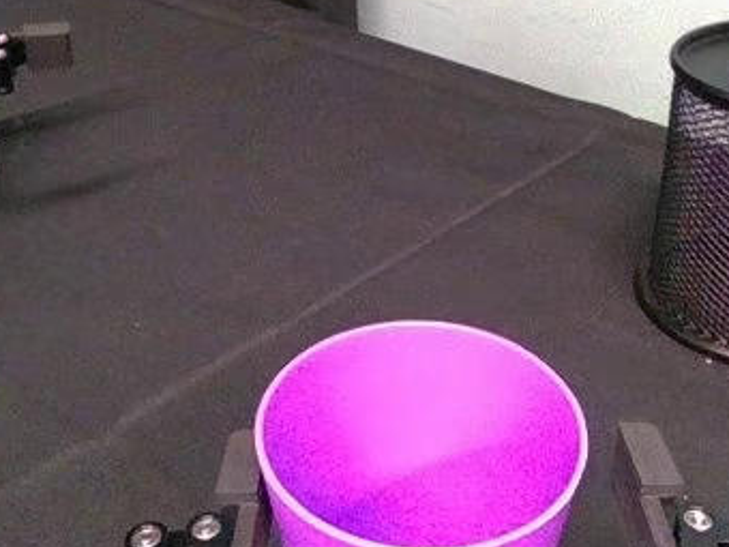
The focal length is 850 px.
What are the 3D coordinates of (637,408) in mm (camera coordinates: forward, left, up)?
(283, -90, -44)

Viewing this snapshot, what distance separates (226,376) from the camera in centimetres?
30.5

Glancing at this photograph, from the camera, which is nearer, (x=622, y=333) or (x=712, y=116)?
(x=712, y=116)

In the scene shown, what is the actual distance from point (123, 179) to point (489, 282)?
202mm

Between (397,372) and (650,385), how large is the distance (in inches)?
5.92

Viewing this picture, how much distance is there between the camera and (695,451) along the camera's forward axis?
0.27 metres

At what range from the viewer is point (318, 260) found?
0.36 meters

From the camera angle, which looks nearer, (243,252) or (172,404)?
(172,404)

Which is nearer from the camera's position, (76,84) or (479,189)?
(479,189)

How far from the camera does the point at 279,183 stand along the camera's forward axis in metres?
0.42

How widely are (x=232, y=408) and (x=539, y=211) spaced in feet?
0.57

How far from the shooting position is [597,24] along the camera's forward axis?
0.78m

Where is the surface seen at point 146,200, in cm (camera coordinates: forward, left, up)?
(41.5, 10.6, 3.6)

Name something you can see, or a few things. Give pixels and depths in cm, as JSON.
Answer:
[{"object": "purple cup", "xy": [423, 472], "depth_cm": 17.9}]

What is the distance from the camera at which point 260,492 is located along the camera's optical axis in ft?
0.50

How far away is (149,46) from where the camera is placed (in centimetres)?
60.6

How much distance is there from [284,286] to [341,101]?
0.19m

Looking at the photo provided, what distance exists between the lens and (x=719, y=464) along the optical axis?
0.856 feet
